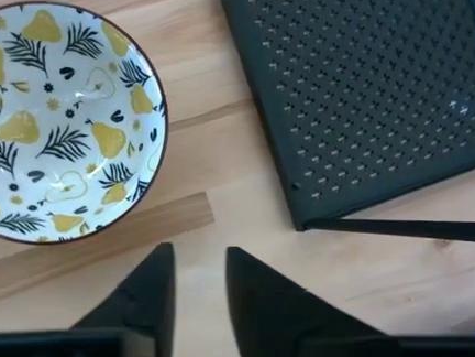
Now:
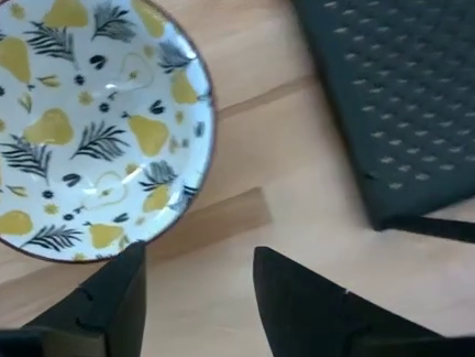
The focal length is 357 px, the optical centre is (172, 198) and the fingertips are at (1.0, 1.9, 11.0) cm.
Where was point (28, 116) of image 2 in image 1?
out of view
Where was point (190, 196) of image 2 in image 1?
[143, 189]
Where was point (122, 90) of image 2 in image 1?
[87, 99]
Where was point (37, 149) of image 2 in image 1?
[5, 146]
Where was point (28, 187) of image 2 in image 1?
out of view
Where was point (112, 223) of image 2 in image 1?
[72, 214]
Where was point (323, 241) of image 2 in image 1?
[256, 240]
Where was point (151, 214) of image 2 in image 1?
[109, 205]
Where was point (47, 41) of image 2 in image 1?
[23, 51]
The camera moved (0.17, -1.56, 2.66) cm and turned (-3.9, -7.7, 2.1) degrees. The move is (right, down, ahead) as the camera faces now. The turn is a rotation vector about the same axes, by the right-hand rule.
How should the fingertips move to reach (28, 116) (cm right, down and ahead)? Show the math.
Same point in image 1: out of view, so can't triangulate
Depth ≈ 18.7 cm
Right of the camera = (x − centre x) × depth / focal length = (28 − 172) × 18.7 / 357 = -7.5 cm
Down from the camera = (y − centre y) × depth / focal length = (116 − 198) × 18.7 / 357 = -4.3 cm
Offset = (right, down, depth) − fingertips = (-7.5, -4.3, 18.7) − (1.0, 1.9, 11.0) = (-8.5, -6.2, 7.7) cm
Between the fingers? no
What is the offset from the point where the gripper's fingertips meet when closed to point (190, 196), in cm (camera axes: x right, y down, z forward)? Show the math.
Same point in image 1: (143, 189)
Lens distortion: small
Corrected for the turn = (143, 189) rotated by (3.9, 7.7, -2.1) degrees = (190, 165)
Disparity in y = 165 − 196 = -31 px
Pixels from centre = 165 − 198 = -33 px
Depth = (focal length × move down − pixels from centre × move ahead) / disparity = (357 × (-1.56) − (-33) × 2.66) / (-31) = (-556.92 − (-87.78)) / (-31) = -469.14 / (-31) = 15.1 cm
Right of the camera = (x − centre x) × depth / focal length = (190 − 172) × 15.1 / 357 = 0.8 cm
Down from the camera = (y − centre y) × depth / focal length = (196 − 198) × 15.1 / 357 = -0.1 cm
Offset = (right, down, depth) − fingertips = (0.8, -0.1, 15.1) − (1.0, 1.9, 11.0) = (-0.2, -2.0, 4.1) cm
Between the fingers? no
